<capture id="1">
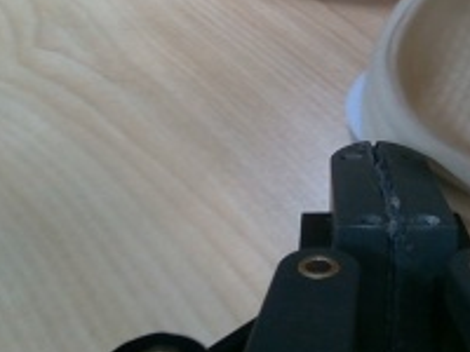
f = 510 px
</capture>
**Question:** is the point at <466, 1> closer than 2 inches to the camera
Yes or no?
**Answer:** No.

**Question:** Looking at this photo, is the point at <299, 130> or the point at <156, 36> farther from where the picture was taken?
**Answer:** The point at <156, 36>.

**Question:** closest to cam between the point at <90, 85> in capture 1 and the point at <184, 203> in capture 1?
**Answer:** The point at <184, 203> in capture 1.

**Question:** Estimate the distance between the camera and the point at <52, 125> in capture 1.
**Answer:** ~9.2 inches.

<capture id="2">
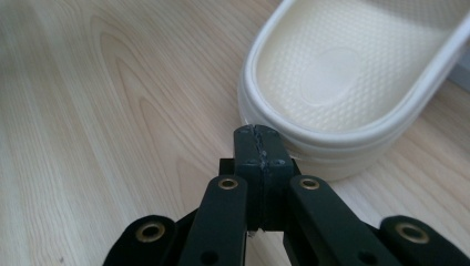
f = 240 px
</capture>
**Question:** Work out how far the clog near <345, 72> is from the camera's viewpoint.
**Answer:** ~5.5 inches.

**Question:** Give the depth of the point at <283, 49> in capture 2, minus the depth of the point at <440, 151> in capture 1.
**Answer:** 2.8 inches.

